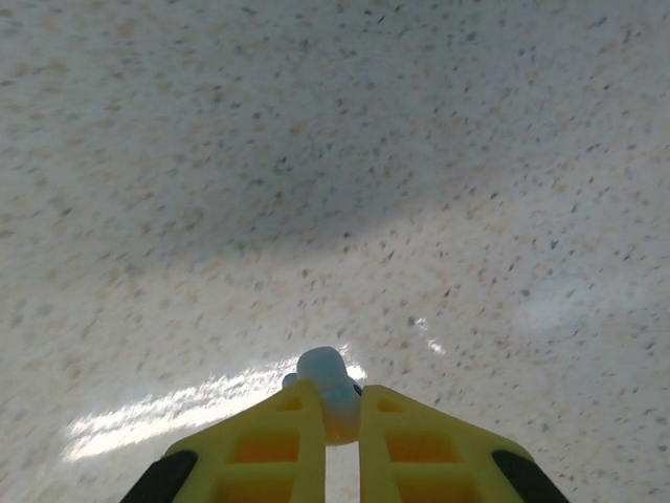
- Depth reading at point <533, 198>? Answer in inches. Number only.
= 6.4
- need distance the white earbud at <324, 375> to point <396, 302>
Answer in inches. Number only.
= 2.9
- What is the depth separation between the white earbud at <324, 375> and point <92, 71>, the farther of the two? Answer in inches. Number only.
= 1.5
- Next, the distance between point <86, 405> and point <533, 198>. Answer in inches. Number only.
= 7.4
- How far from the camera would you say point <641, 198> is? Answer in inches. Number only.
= 6.7
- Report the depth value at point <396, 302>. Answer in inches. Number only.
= 6.4
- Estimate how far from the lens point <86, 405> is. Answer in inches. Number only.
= 5.9
